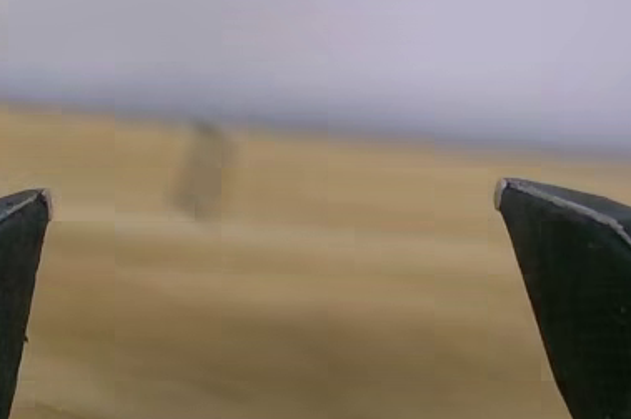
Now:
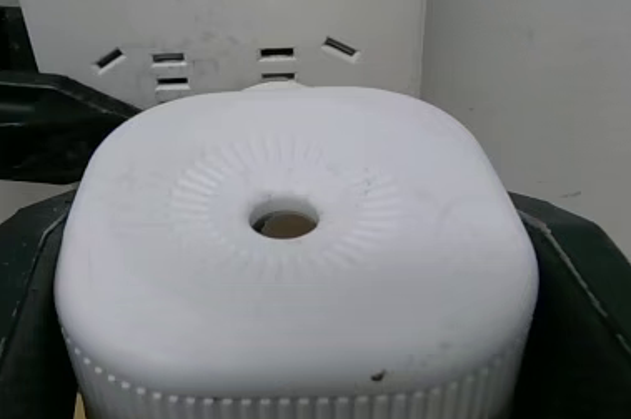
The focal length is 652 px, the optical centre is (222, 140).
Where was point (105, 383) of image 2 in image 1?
moved
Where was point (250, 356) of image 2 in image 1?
out of view
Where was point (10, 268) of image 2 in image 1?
on the gripper
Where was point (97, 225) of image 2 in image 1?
out of view
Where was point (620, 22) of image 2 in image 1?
out of view
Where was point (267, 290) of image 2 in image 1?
out of view
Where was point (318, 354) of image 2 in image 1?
out of view
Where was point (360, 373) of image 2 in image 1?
out of view
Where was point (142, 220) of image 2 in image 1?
out of view
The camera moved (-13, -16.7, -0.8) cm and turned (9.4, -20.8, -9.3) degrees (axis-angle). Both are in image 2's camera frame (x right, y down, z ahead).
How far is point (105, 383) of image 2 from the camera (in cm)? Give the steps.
Match in image 1: it moved, so can't triangulate
Estimated depth: about 6.6 cm
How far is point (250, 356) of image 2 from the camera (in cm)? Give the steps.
Match in image 1: out of view, so can't triangulate
Estimated depth: about 6.2 cm
